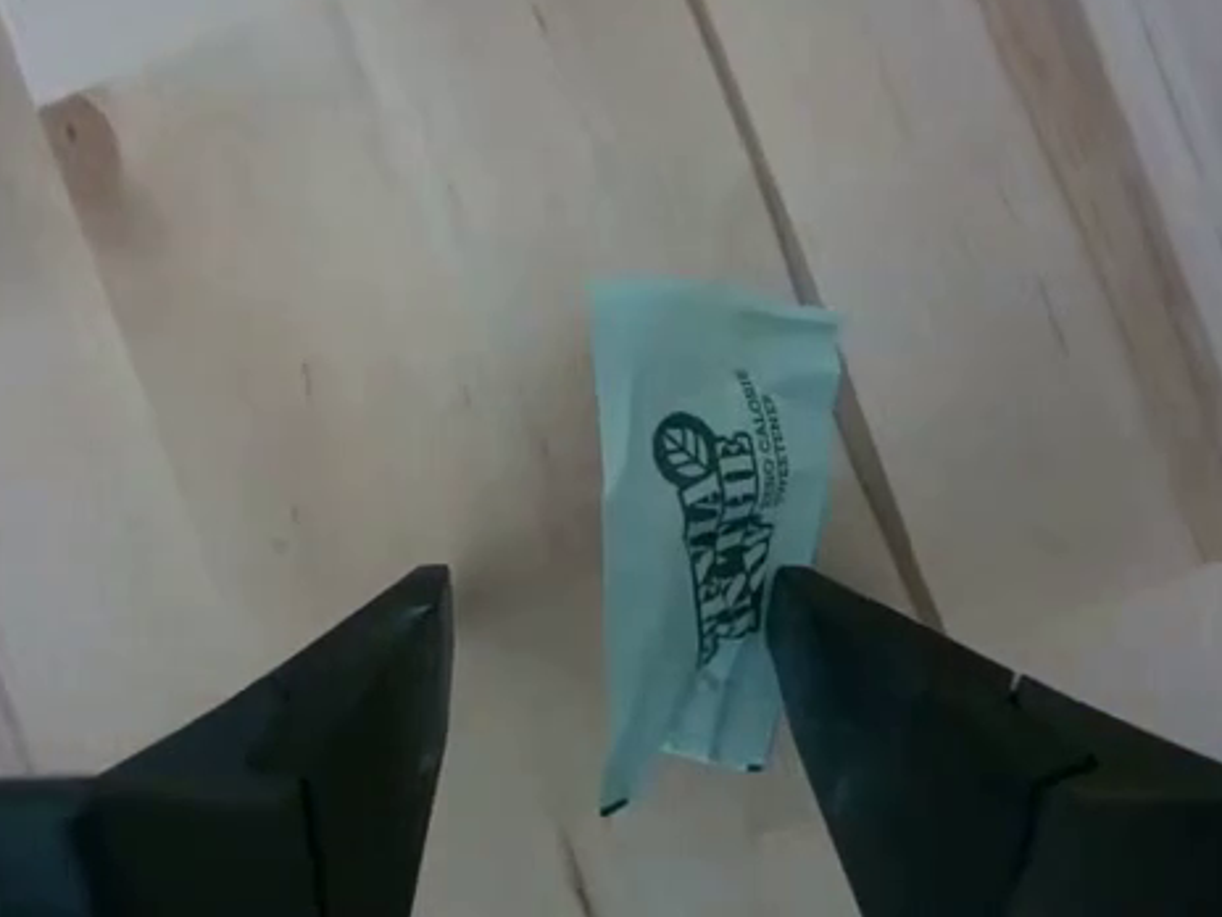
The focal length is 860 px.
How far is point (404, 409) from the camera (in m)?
0.111
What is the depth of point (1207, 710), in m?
0.106
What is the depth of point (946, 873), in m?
0.069
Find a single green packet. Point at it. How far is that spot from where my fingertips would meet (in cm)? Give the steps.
Where the fingertips would meet: at (618, 606), depth ≈ 11.0 cm
Single green packet: at (728, 530), depth ≈ 10.3 cm
Forward = object depth − fingertip depth = 10.3 − 11.0 = -0.7 cm
Right of the fingertips ≈ 1.3 cm
Down from the fingertips ≈ -1.0 cm
Distance = √(forward² + right² + down²) = √((-0.7)² + 1.3² + (-1.0)²) = 1.8 cm
